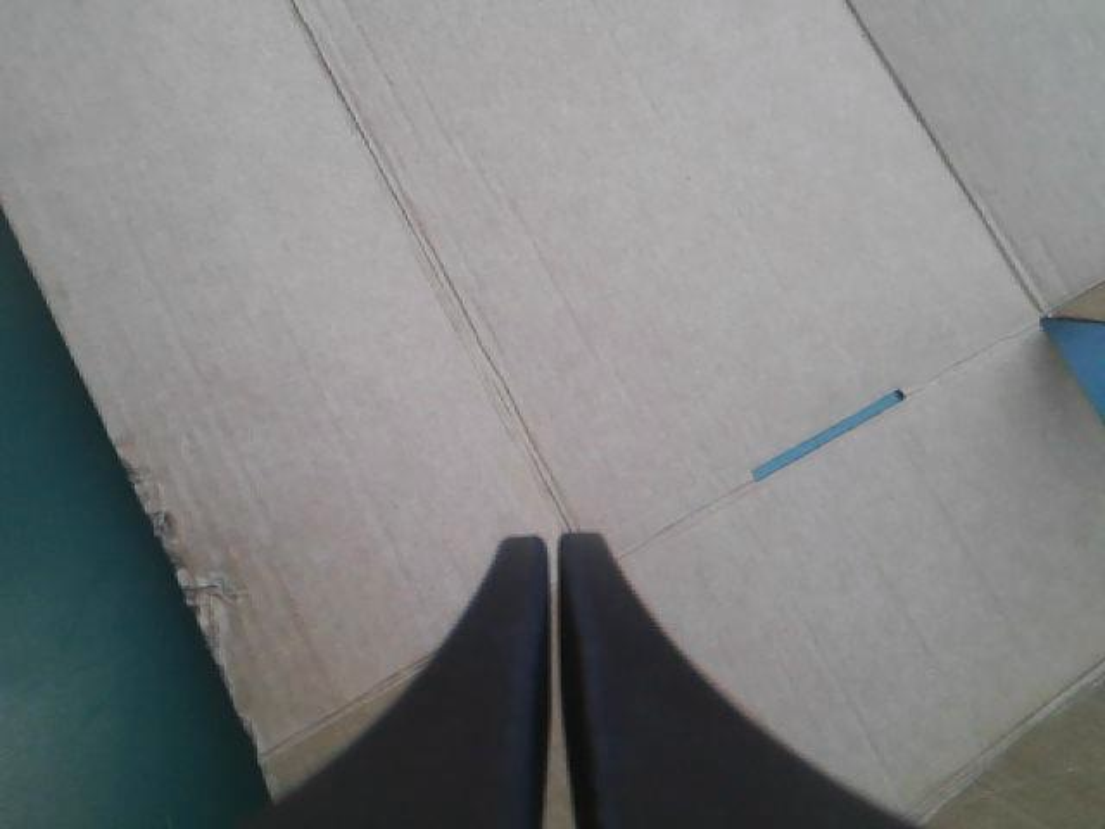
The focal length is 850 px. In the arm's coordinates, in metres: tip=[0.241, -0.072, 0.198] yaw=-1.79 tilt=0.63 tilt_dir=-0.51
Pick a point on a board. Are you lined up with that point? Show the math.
Board: pixel (605, 259)
Going straight down, the gripper lands at: (462, 591)
Error right in the image ~ 0.046 m
Error up in the image ~ 0.102 m
Image right, in the arm's axes = (cos(yaw), sin(yaw)) = (cos(-1.79), sin(-1.79)) = (-0.217, -0.976)
Image up, in the arm's axes = (-sin(yaw), cos(yaw)) = (0.976, -0.217)
Move = error right * image right + error up * image up = 0.046 * (-0.217, -0.976) + 0.102 * (0.976, -0.217) = (0.090, -0.067) m
Target = tip + move = (0.241, -0.072) + (0.090, -0.067) = (0.331, -0.139) m
Distance to move = sqrt(0.090**2 + (-0.067)**2) = 0.112 m
Lined up (within 0.02 m)? 0.112 >= 0.02, so no
